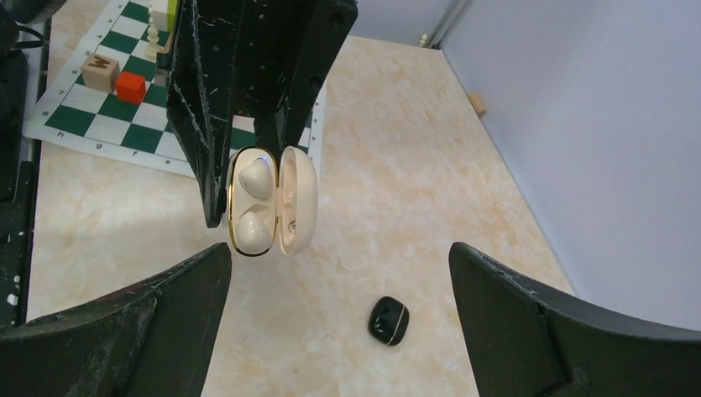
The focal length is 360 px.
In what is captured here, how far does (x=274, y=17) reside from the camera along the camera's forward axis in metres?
0.175

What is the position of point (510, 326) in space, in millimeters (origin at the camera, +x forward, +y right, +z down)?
(94, 42, 34)

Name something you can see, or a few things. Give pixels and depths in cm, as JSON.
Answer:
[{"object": "small black case", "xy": [388, 321], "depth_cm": 41.4}]

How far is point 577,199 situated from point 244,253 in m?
0.624

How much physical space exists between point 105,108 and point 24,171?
113mm

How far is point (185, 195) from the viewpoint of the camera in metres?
0.421

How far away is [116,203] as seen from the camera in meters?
0.386

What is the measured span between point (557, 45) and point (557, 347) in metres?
0.707

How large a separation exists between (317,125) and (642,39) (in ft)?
1.606

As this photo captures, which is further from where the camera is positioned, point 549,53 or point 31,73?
point 549,53

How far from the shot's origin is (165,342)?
0.306 feet

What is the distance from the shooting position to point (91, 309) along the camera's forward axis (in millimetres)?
81

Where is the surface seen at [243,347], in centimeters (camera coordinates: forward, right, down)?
(36.3, -10.8, 15.1)

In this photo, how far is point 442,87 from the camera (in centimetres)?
75.2

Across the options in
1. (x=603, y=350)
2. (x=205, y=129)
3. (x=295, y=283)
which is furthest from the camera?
(x=295, y=283)

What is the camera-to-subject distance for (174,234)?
1.292ft

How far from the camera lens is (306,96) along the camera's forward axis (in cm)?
18.8

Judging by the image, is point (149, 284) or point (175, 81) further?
point (175, 81)
